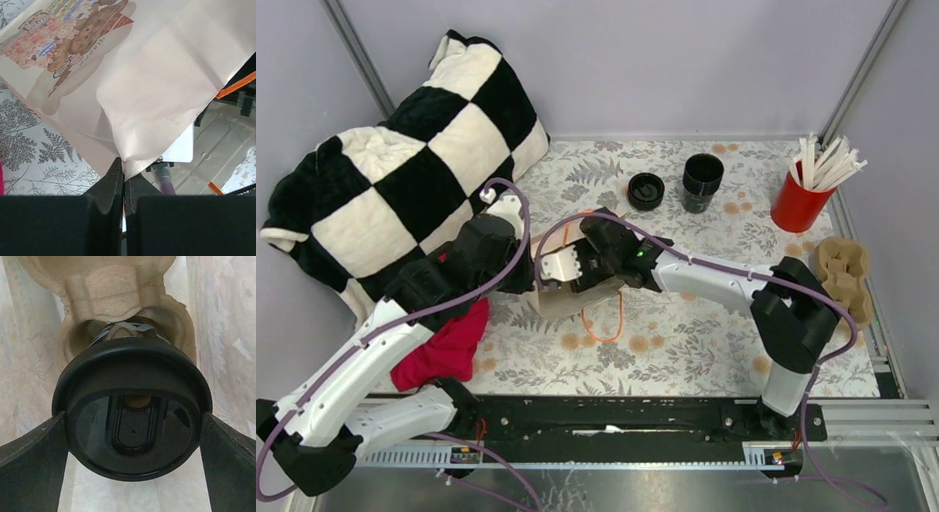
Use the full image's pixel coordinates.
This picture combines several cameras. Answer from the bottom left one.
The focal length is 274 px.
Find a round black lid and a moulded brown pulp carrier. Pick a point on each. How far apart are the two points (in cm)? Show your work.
Round black lid: pixel (129, 365), depth: about 13.5 cm
Moulded brown pulp carrier: pixel (117, 280), depth: about 21.7 cm
Offset in the image plane: about 7.4 cm
Depth offset = 21.7 - 13.5 = 8.2 cm
Straight-line distance = sqrt(offset in the image plane^2 + depth offset^2) = sqrt(7.4^2 + 8.2^2) = 11.0 cm
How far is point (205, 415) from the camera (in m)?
0.14
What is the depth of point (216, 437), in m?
0.12
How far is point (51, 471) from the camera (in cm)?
11.5
